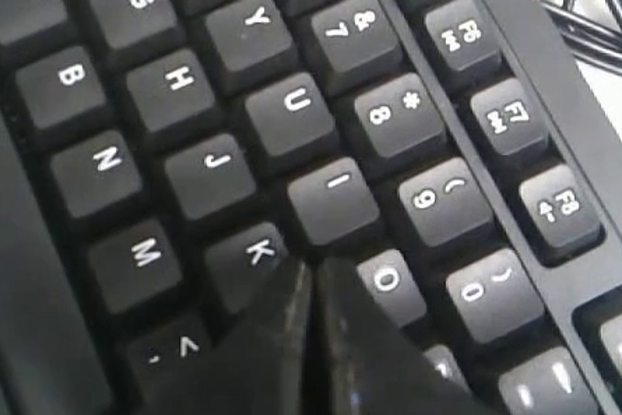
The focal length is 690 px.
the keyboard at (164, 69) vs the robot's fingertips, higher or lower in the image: Higher.
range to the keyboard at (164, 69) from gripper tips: 0.059 metres.
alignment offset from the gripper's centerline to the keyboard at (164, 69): Left 0.029 metres, up 0.042 metres.
